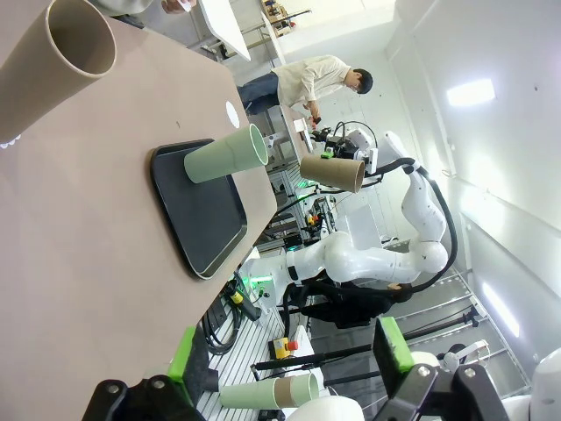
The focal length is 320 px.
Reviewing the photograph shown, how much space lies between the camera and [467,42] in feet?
7.14

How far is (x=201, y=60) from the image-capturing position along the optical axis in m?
0.87

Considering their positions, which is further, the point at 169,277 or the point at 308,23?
the point at 308,23

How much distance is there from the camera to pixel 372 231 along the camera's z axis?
8.542 ft

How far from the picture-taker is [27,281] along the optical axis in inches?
9.65

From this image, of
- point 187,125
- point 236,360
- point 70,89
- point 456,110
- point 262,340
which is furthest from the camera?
point 456,110

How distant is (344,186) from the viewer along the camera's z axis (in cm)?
79.0

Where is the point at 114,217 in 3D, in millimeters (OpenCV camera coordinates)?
(-229, 7, 403)

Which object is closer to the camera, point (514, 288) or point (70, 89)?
point (70, 89)

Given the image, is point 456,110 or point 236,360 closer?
point 236,360

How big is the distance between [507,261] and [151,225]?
11.446 feet

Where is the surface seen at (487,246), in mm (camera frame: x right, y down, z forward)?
(2508, 392, 3209)

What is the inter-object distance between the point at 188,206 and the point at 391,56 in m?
5.01

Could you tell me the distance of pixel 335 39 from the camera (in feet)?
11.83

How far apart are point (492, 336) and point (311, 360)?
318.7 centimetres

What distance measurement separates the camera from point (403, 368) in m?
0.09

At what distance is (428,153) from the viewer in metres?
4.54

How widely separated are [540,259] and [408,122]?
336.0cm

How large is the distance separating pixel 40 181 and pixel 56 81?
16.1 cm

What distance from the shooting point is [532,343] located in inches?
86.56

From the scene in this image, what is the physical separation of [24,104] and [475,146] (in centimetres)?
357.4

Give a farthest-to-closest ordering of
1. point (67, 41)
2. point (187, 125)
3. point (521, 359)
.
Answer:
1. point (521, 359)
2. point (187, 125)
3. point (67, 41)

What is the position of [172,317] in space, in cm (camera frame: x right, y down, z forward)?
(-16.7, 16.5, 46.3)
